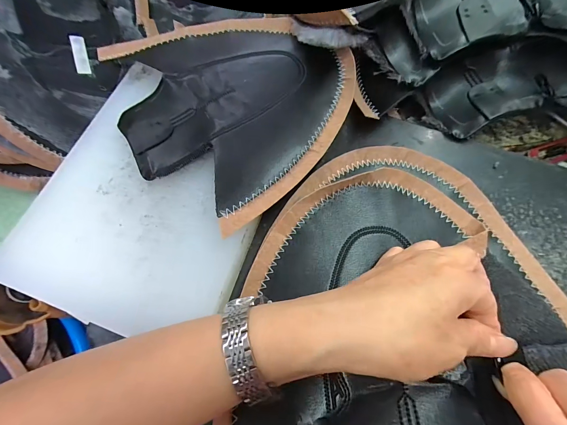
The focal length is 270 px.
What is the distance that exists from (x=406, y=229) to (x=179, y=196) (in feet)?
0.637

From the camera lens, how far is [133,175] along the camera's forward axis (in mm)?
250

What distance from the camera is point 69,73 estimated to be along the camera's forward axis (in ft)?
0.986

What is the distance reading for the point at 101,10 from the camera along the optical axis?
0.337 m

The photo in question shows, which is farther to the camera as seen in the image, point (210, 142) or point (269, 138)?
point (269, 138)

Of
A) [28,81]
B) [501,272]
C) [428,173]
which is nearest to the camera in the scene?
[501,272]

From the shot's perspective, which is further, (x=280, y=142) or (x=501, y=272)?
(x=280, y=142)

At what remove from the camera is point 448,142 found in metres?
0.271

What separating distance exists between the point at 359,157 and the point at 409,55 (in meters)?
0.123

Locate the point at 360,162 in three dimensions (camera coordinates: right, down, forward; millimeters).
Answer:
(71, -46, 251)

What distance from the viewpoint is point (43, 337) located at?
44.4cm

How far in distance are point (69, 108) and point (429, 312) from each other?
1.224 ft

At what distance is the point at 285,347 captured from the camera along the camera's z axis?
0.400 feet

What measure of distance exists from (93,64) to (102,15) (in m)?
0.076

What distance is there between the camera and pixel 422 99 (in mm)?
291

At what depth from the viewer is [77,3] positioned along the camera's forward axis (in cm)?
31.9

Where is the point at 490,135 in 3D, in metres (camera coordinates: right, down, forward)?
(0.229, -0.085, 0.303)

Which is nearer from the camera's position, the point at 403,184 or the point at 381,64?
the point at 403,184

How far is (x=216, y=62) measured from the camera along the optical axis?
280 mm

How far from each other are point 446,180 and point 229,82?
0.221 meters

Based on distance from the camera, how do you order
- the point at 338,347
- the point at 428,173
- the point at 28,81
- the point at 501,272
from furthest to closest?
the point at 28,81
the point at 428,173
the point at 501,272
the point at 338,347

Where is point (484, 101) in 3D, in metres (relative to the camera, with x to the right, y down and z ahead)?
(0.199, -0.110, 0.271)

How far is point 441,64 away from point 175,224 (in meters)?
0.291
